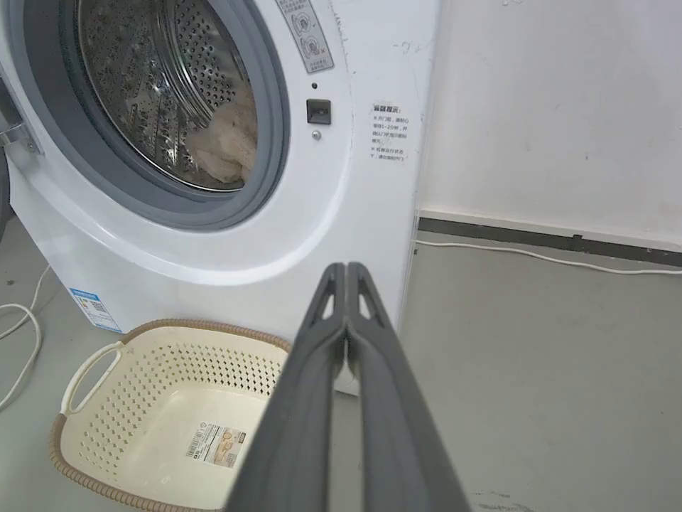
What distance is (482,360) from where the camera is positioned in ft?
2.176

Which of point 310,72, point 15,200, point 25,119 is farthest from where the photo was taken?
point 15,200

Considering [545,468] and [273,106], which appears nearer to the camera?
[273,106]

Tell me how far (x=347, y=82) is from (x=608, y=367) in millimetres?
703

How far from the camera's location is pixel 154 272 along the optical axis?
514mm

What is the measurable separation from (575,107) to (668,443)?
24.60 inches

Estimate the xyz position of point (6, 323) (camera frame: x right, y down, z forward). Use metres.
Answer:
(-0.745, 0.152, 0.742)

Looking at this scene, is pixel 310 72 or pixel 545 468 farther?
pixel 545 468

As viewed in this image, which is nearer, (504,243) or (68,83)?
(68,83)

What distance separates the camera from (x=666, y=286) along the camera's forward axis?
786mm

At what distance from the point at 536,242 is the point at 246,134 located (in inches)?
29.27

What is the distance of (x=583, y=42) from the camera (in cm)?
62.4

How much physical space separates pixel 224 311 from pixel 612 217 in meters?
0.879

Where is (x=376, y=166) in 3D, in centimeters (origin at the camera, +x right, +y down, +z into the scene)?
(3.2, -8.1, 31.4)

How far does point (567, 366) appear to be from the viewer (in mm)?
648

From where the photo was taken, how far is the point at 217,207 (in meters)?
0.438

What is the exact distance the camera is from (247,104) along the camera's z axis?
0.621m

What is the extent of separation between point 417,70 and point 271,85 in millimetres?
133

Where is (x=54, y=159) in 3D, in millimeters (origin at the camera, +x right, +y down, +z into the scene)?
(-390, -131, 456)

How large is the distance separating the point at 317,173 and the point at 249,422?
0.435 meters

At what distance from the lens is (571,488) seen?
0.498 meters

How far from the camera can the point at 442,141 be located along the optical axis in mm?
809

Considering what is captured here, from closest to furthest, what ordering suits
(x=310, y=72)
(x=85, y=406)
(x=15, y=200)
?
1. (x=310, y=72)
2. (x=85, y=406)
3. (x=15, y=200)
